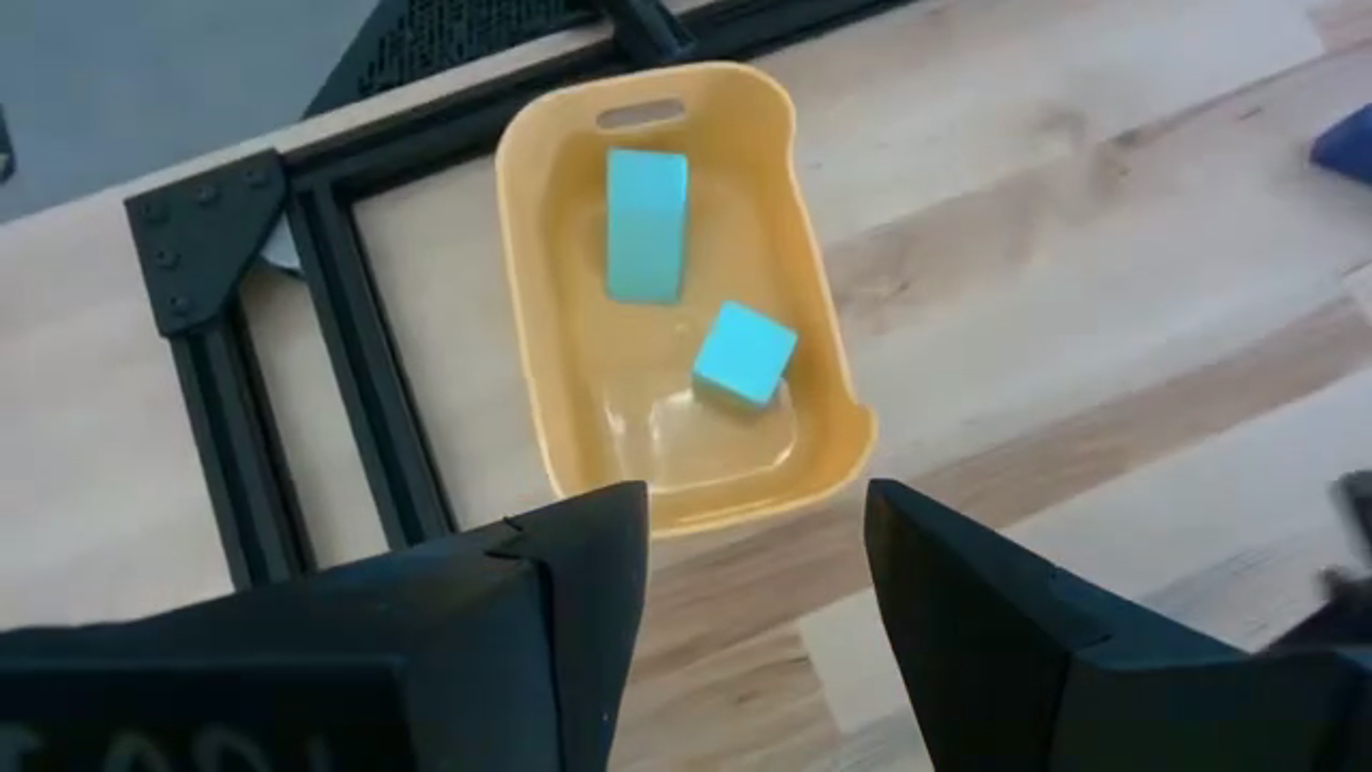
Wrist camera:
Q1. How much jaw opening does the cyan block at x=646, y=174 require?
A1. Roughly 0.029 m.

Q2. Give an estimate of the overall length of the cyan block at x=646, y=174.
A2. Roughly 0.057 m.

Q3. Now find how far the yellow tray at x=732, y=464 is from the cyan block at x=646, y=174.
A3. Roughly 0.113 m.

